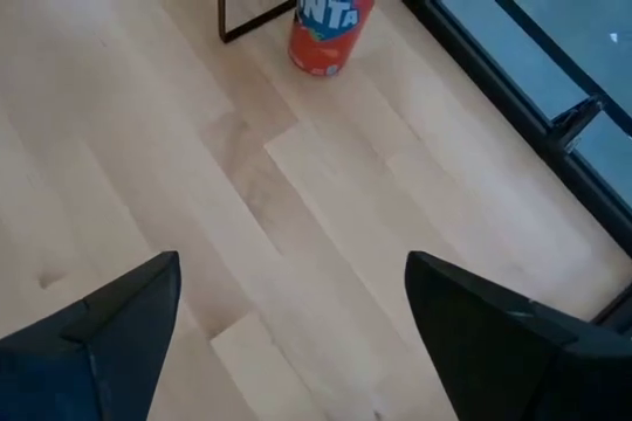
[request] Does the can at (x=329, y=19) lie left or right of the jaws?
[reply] Right.
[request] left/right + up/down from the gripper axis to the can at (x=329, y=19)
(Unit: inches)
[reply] 1.9 inches right, 3.7 inches up.
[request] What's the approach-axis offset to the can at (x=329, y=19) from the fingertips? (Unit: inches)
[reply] 10.2 inches.
